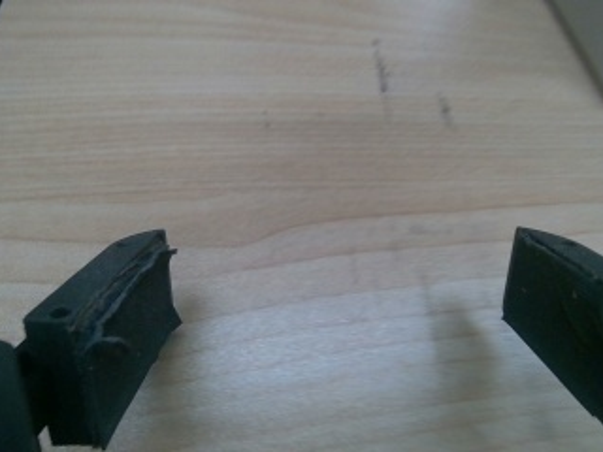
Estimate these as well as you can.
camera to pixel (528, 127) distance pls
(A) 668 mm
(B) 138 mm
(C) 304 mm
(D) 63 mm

(B) 138 mm

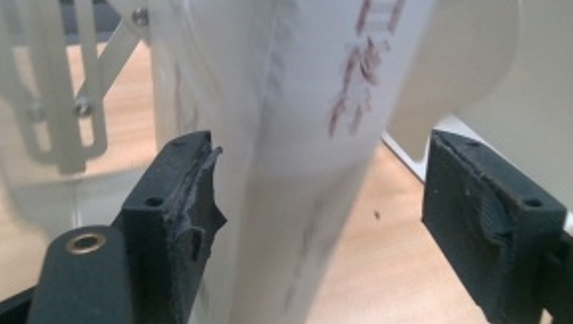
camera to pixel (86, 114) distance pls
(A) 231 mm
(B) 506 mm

(A) 231 mm

